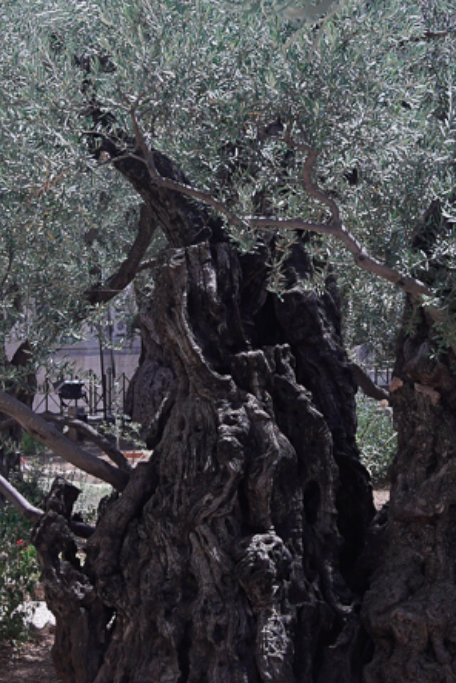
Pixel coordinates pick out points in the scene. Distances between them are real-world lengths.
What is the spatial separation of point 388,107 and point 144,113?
4.50ft

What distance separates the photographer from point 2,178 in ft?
24.4

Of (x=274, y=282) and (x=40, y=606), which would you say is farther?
(x=40, y=606)

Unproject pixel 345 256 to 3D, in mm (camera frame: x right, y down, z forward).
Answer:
(757, -545, 7919)

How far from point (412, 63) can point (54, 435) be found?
3268 mm

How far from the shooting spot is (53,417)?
371 inches

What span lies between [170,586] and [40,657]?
2.76 m

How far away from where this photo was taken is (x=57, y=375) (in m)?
10.3

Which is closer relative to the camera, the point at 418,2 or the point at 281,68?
the point at 281,68

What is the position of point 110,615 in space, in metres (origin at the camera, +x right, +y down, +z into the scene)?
(-0.73, 1.69, 7.81)

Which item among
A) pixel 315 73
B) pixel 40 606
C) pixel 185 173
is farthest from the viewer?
pixel 40 606

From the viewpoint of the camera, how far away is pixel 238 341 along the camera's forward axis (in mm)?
7676

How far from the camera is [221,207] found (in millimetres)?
6724

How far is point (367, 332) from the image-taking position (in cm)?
1179

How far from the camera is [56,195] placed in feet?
25.8

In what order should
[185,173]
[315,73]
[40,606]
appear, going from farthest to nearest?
[40,606], [185,173], [315,73]

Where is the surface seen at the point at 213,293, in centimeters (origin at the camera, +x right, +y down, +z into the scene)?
(-9, -29, 742)

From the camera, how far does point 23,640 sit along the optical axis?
9699 mm

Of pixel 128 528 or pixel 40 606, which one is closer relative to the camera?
pixel 128 528

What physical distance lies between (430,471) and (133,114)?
267cm

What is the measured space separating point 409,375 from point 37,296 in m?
3.18

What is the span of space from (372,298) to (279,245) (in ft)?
8.45

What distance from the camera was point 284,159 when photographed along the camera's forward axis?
6.98m
